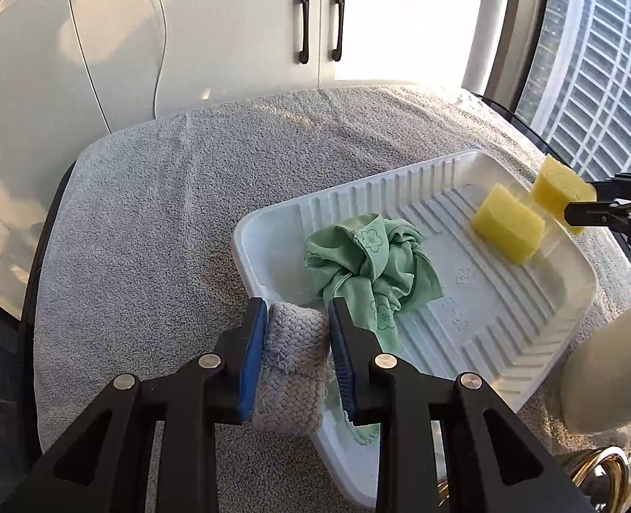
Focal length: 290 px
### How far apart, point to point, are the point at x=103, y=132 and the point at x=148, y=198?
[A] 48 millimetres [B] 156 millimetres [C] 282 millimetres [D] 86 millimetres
C

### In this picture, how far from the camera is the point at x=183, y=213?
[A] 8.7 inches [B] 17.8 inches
A

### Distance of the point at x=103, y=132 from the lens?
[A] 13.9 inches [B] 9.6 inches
A

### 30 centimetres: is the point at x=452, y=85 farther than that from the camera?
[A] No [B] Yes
B

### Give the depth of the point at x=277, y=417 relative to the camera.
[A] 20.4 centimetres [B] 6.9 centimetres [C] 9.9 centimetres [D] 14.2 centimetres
C

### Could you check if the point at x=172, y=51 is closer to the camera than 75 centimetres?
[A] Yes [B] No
A

